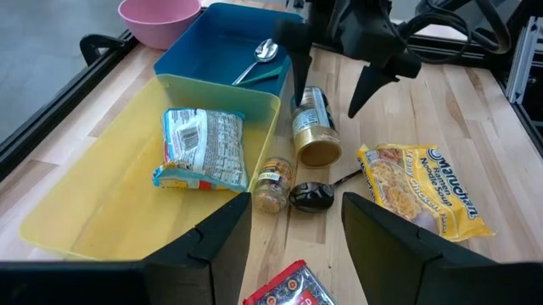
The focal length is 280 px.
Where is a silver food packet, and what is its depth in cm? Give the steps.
Location: (204, 148)
Endpoints: (164, 146), (243, 151)
Apparent size = √((243 − 164)² + (151 − 146)²) = 79 px
True size ≈ 9.5 cm
Depth = focal length × true size / apparent size = 280 × 9.5 / 79 = 33.7 cm
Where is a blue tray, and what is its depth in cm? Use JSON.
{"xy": [212, 58], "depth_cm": 53.6}
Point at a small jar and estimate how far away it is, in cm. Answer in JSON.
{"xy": [273, 183], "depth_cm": 31.2}
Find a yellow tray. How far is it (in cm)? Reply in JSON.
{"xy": [101, 195], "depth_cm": 32.8}
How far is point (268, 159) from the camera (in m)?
0.34
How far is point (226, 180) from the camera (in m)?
0.32
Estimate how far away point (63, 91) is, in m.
0.44
